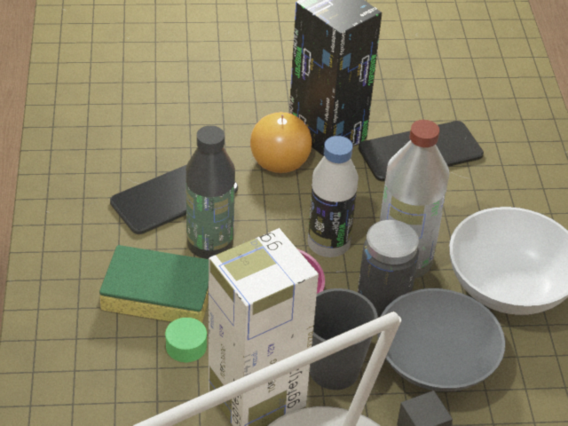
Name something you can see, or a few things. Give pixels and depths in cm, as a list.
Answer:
- cup [336,321]: 133.5 cm
- bottle [418,189]: 134.5 cm

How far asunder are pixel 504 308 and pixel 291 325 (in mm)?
287

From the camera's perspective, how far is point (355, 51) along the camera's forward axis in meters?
1.478

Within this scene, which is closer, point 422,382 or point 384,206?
point 422,382

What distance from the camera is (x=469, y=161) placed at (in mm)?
1584

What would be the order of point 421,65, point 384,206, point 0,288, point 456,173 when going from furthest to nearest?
point 0,288, point 421,65, point 456,173, point 384,206

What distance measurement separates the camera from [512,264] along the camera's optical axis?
4.795 feet

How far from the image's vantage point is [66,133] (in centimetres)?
159.2

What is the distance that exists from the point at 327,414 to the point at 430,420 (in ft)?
0.342

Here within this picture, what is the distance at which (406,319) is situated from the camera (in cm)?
138.1

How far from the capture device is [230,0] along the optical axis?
180.6 centimetres

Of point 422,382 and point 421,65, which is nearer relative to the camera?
point 422,382

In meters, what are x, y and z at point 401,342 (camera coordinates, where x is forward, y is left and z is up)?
(1.369, -0.127, -0.140)

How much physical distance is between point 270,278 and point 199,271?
0.822 feet

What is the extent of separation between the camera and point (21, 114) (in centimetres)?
287.2

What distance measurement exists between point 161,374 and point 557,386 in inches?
16.55

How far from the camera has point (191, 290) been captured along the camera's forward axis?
1376mm

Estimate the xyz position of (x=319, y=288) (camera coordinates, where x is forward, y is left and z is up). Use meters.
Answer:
(1.384, -0.039, -0.083)
